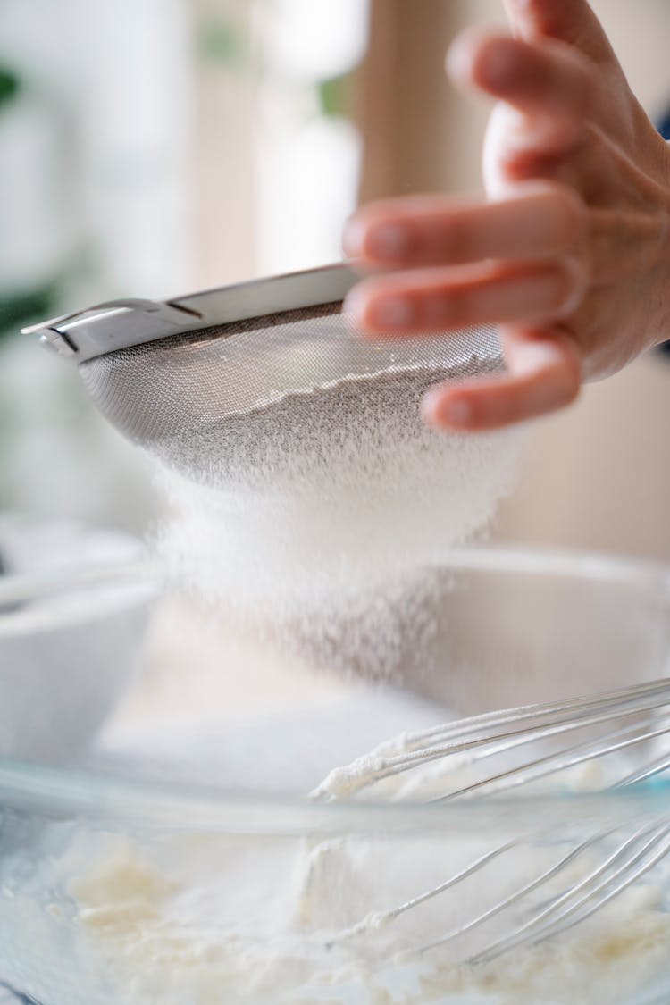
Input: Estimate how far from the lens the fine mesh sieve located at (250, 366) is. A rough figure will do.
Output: 49 cm
